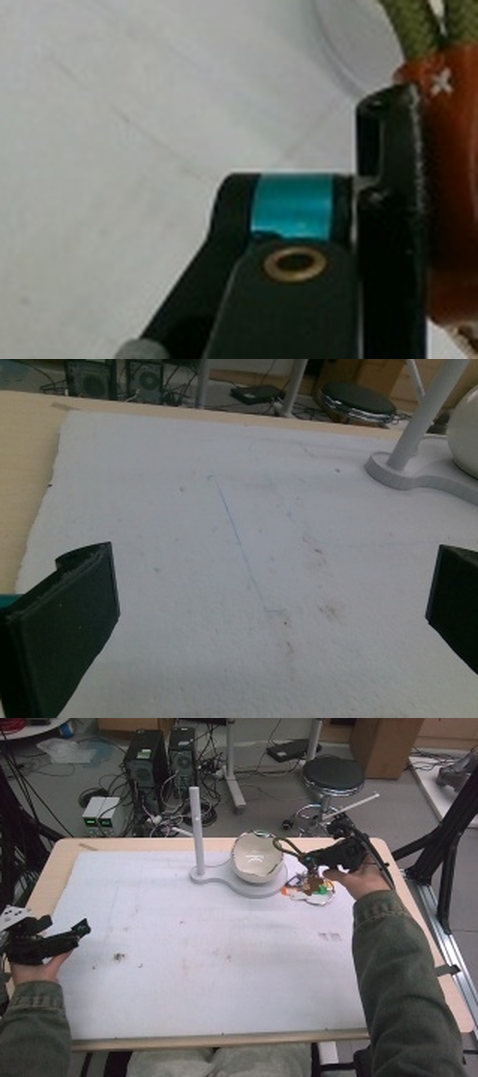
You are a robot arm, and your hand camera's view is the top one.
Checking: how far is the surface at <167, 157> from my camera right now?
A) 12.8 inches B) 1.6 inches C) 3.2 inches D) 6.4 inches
A) 12.8 inches
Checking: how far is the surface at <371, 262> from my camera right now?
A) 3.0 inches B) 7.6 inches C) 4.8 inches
A) 3.0 inches
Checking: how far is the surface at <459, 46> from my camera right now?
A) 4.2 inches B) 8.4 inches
A) 4.2 inches
